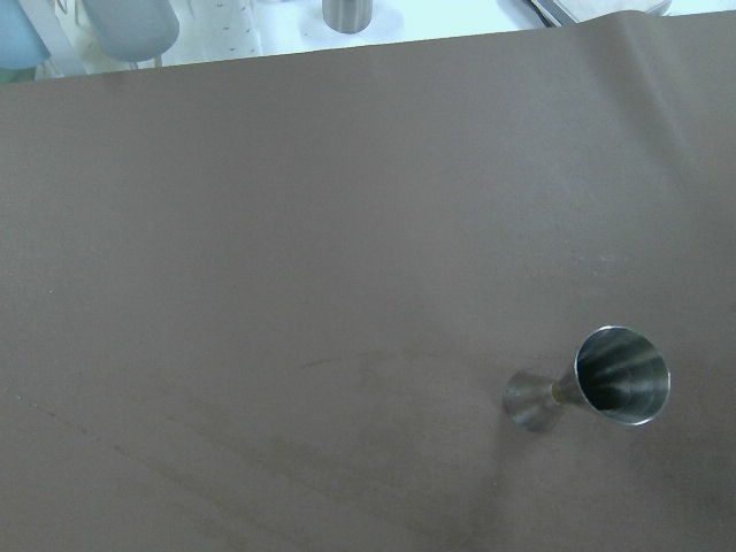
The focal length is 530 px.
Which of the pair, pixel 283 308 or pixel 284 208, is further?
pixel 284 208

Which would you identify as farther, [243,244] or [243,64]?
[243,64]

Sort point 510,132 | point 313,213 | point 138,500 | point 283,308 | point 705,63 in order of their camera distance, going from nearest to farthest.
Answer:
point 138,500, point 283,308, point 313,213, point 510,132, point 705,63

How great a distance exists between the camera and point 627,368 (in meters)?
0.28

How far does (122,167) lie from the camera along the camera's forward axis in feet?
1.36

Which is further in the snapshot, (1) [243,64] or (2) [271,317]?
(1) [243,64]

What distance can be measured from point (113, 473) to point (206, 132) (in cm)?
25.9

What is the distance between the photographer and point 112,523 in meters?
0.32

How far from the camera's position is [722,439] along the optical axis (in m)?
0.36

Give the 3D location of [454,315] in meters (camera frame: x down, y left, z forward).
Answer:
(0.026, -0.062, 0.385)

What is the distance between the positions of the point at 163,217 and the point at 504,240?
0.26m

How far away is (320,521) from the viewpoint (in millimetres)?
331

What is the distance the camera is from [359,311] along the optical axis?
0.38 m

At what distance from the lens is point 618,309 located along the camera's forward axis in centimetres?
39.3

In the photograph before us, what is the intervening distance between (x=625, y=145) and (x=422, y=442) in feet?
0.98

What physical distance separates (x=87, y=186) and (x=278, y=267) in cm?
16.1

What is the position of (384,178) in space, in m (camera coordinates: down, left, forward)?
(-0.079, -0.013, 0.423)

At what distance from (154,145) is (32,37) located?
156 millimetres

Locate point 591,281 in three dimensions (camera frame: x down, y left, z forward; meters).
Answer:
(0.001, -0.167, 0.400)

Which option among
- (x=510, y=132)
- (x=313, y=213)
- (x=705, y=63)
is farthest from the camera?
(x=705, y=63)

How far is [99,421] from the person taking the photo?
1.134 feet

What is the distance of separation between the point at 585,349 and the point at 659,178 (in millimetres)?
238

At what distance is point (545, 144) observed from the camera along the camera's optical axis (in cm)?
44.3
